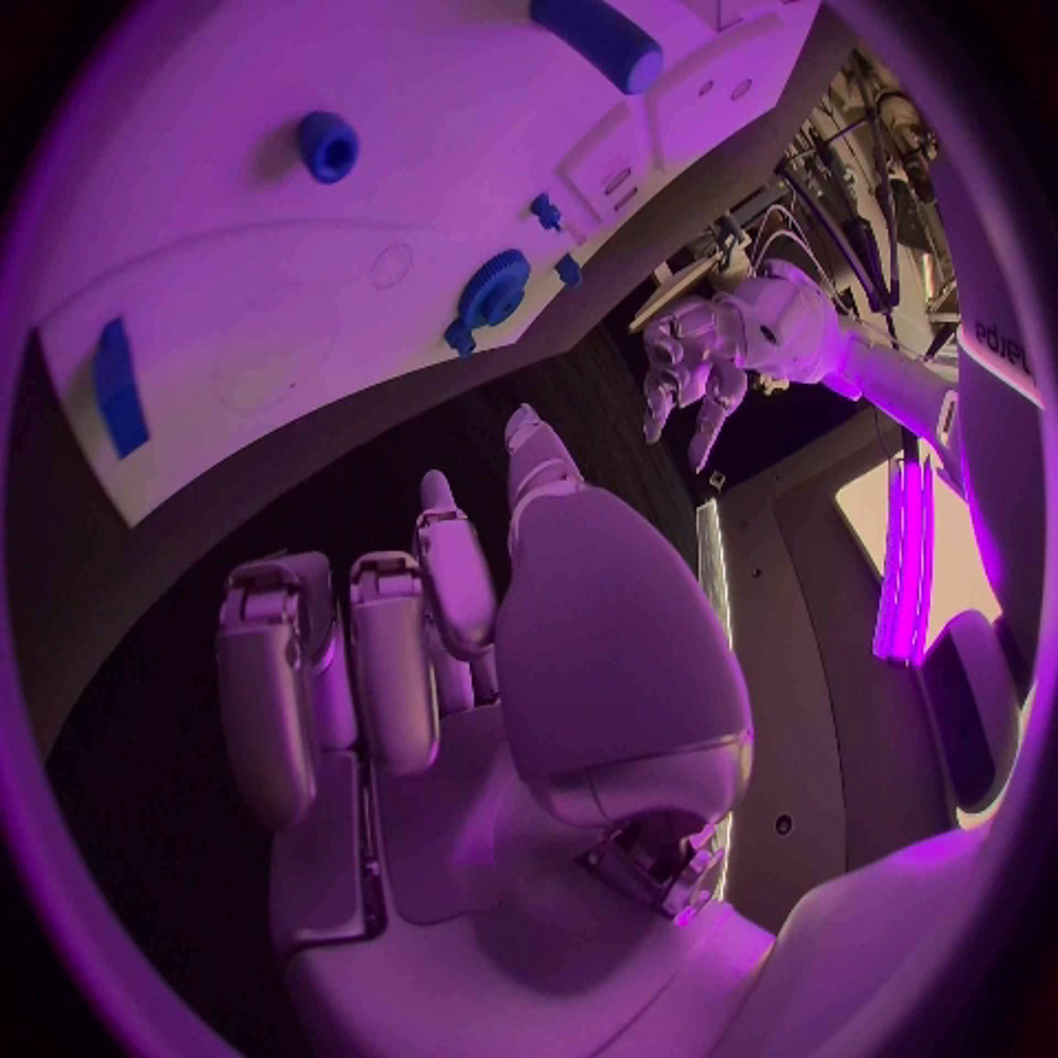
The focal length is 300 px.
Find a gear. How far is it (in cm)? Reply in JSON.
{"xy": [492, 298], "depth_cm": 18.4}
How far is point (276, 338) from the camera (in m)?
0.09
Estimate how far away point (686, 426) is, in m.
2.56
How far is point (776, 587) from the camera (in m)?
1.51
